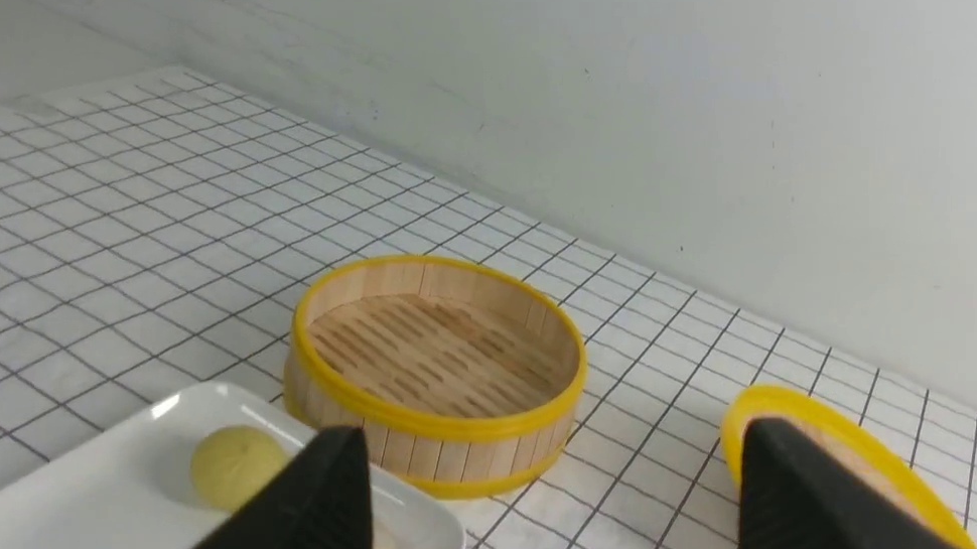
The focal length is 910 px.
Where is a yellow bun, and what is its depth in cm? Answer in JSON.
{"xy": [237, 463], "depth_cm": 55.4}
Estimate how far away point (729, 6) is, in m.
0.857
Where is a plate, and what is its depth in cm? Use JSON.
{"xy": [71, 536], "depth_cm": 52.5}
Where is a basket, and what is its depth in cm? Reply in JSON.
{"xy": [438, 358], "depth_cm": 71.8}
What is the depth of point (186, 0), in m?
1.214
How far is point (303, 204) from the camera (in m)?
0.956
